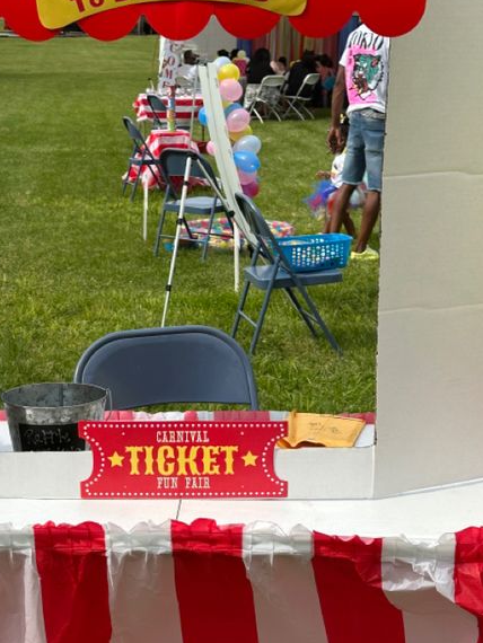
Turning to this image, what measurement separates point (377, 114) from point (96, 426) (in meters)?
0.88

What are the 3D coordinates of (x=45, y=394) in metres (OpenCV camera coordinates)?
(-0.41, 0.15, 2.32)

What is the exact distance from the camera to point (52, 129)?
8355 millimetres

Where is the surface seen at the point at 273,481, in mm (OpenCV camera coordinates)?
(59, 293, 2028)

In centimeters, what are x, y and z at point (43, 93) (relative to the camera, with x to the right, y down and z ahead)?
(-88, -102, 499)

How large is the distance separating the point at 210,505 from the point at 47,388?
500mm

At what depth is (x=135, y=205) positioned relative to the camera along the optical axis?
7.30 metres

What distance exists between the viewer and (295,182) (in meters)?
6.04

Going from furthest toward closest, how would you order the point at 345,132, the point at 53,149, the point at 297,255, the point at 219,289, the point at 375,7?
1. the point at 53,149
2. the point at 219,289
3. the point at 297,255
4. the point at 345,132
5. the point at 375,7

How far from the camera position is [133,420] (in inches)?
81.9

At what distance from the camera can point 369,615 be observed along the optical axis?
2.01 m

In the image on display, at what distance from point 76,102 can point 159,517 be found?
5.70 metres

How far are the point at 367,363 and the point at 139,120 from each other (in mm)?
6335

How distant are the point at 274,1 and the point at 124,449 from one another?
2.68ft

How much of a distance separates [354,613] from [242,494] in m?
0.30

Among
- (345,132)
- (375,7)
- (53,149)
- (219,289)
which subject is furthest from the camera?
(53,149)

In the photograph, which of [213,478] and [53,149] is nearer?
[213,478]

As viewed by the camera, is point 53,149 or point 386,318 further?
point 53,149

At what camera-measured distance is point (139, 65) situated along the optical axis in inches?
174

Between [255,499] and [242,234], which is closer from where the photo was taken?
[255,499]

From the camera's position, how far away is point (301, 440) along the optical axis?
6.97 feet

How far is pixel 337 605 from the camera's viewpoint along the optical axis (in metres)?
2.01

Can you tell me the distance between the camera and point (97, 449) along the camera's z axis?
202 centimetres
